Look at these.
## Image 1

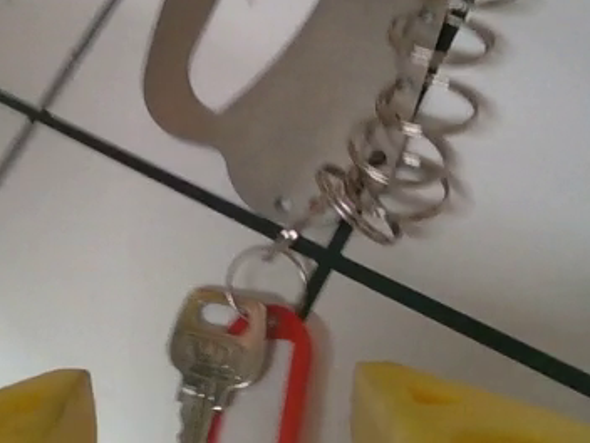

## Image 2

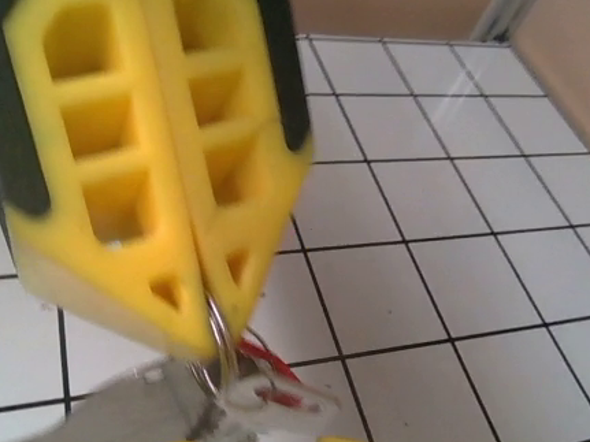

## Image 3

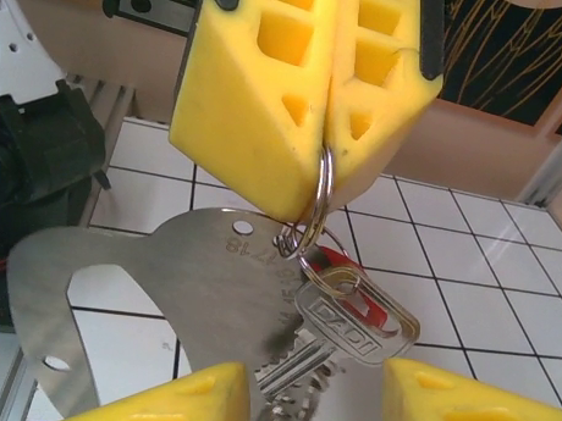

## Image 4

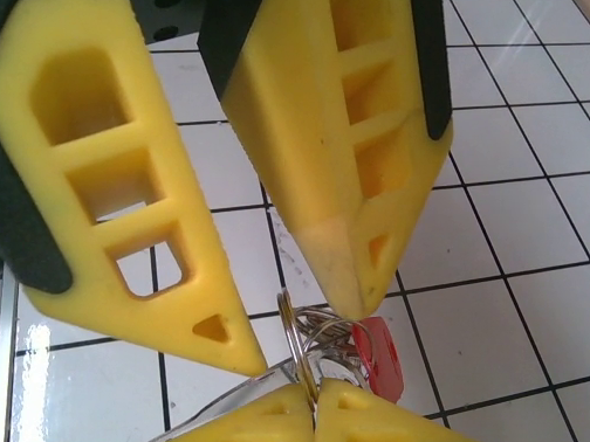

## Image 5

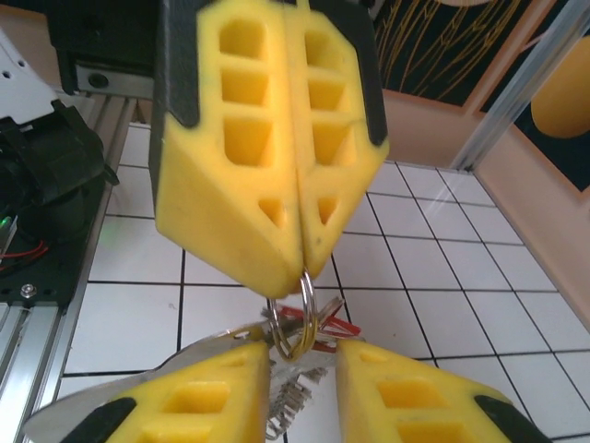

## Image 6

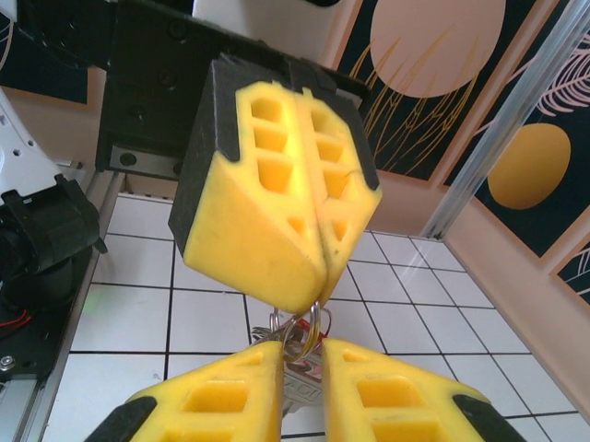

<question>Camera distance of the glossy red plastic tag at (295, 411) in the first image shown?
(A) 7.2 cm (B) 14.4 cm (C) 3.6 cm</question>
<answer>B</answer>
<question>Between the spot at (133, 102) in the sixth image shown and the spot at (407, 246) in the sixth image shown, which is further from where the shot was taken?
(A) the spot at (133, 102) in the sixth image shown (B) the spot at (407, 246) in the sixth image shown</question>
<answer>B</answer>
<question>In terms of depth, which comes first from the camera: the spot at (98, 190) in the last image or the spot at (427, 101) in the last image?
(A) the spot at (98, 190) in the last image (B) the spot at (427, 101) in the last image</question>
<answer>A</answer>
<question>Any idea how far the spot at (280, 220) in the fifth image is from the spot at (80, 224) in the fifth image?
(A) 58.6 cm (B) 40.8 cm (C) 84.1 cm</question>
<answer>B</answer>
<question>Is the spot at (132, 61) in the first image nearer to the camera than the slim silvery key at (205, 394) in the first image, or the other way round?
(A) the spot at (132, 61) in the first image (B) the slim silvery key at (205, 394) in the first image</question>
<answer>B</answer>
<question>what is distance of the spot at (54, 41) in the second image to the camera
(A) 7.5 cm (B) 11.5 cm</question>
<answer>A</answer>
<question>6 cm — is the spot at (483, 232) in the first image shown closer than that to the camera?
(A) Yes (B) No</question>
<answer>B</answer>
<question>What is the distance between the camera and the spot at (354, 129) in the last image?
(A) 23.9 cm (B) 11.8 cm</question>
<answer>B</answer>
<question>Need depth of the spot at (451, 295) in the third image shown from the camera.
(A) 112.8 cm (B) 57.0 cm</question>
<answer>B</answer>
